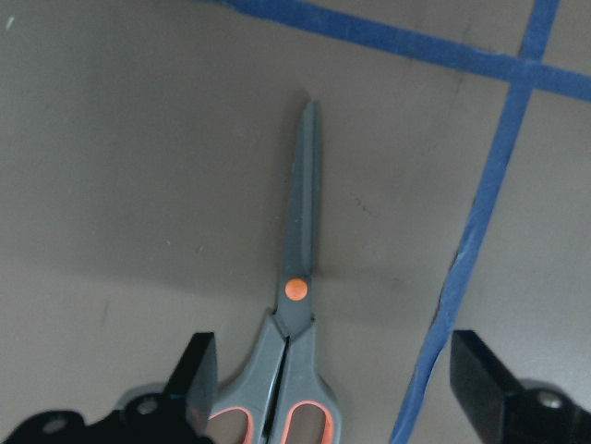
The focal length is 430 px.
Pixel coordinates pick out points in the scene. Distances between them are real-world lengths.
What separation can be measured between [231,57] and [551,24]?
122mm

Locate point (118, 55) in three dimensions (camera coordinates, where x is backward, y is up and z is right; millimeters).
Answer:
(-156, 60, -66)

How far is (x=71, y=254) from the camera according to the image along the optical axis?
0.173 meters

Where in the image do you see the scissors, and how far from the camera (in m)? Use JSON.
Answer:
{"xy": [298, 306], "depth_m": 0.181}

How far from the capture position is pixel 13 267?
17.3 cm

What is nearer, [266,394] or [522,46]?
[522,46]

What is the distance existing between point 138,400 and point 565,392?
18.9cm

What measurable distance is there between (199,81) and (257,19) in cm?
3.1

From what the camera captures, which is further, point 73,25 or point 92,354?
point 92,354

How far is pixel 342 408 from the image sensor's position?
0.193m

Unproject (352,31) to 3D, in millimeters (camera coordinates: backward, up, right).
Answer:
(-159, 70, 20)

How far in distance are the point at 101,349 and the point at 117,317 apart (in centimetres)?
1.6

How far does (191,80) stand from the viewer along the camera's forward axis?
0.158m

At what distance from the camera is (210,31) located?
0.505 feet

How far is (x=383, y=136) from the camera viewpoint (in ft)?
0.548

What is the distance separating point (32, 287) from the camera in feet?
0.574

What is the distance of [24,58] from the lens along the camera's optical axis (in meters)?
0.155
